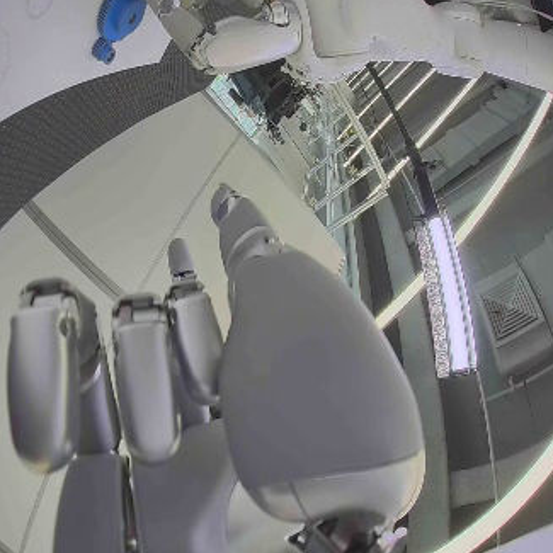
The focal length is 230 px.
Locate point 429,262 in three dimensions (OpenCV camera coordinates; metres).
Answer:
(0.419, -0.030, 0.556)

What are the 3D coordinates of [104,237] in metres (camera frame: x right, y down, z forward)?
(-0.519, -0.098, 0.569)

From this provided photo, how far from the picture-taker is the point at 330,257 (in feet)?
4.242

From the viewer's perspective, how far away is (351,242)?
2229 mm

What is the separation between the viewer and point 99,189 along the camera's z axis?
0.557 metres

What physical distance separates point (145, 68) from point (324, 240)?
1104 mm

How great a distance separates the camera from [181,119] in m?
0.775

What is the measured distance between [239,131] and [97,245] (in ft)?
2.335

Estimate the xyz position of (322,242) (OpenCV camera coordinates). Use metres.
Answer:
(0.254, -0.149, 1.256)

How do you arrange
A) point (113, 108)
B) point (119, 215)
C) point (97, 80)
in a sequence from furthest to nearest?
1. point (119, 215)
2. point (113, 108)
3. point (97, 80)

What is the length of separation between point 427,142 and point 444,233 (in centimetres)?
295.7

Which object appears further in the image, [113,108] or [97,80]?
[113,108]

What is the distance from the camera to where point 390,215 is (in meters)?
2.377

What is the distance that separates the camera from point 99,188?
1.824 feet

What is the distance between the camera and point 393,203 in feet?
8.029

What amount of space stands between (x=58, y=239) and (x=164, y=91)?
0.451 m

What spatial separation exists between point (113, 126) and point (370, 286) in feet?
7.291

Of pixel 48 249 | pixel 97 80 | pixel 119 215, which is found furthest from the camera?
pixel 119 215

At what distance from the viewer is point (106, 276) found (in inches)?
22.40

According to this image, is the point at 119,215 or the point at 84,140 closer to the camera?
the point at 84,140

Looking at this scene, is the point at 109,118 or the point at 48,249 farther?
the point at 48,249

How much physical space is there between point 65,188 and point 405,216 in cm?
276.3

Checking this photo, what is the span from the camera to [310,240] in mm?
1205
